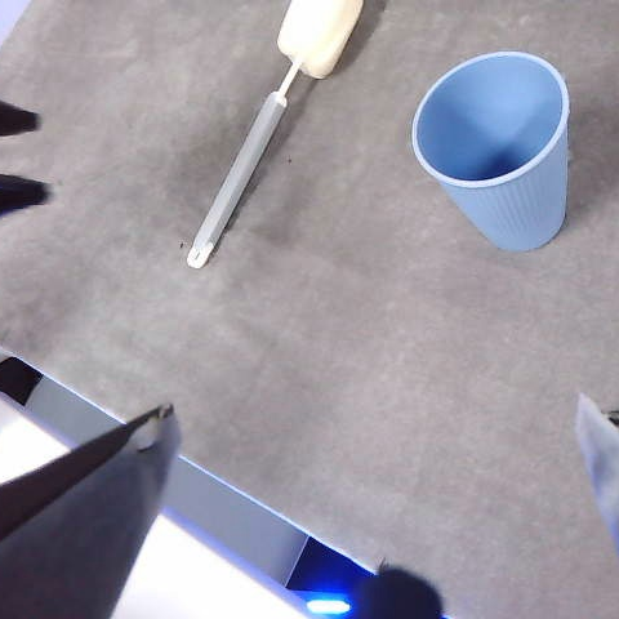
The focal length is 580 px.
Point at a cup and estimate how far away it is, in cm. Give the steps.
Pixel: (497, 147)
Edge pixels: (490, 53), (490, 241)
Span in the image = 241 - 53 = 188 px
Real span: about 11.2 cm
Distance from the camera = focal length * real span / span in the image = 580 * 11.2 / 188 = 34.6 cm
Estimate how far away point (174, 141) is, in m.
0.561
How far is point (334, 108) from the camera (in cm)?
49.6
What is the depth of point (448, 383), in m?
0.376
